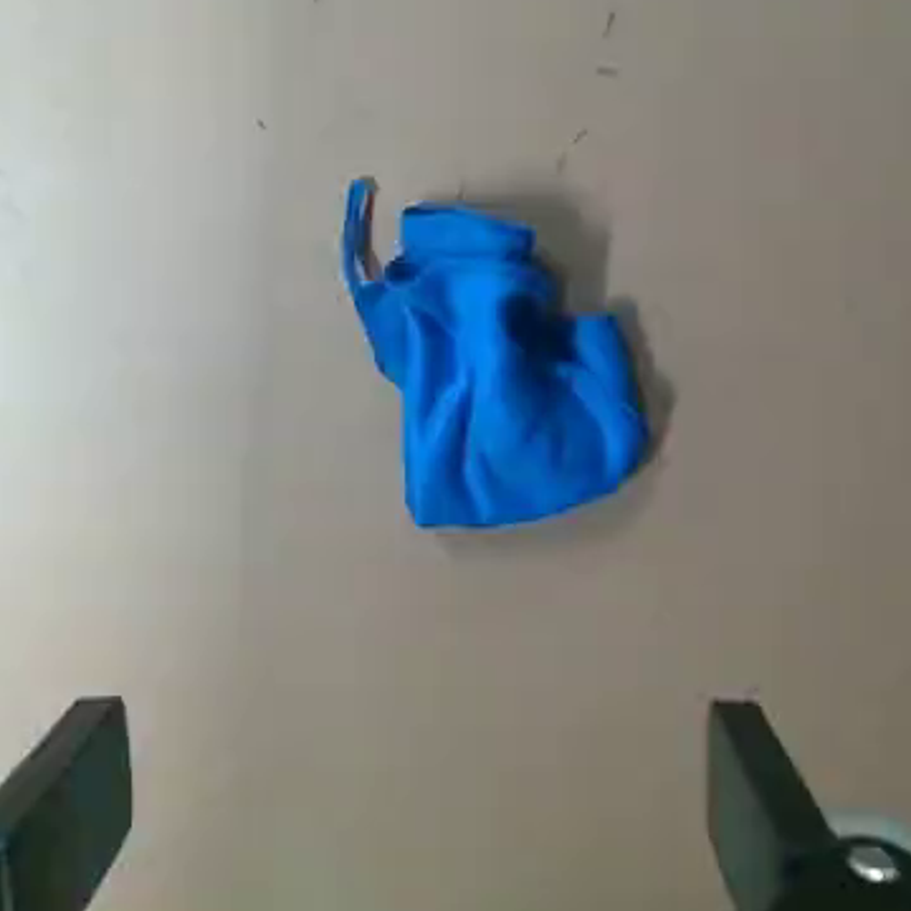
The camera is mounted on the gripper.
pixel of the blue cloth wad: (499, 401)
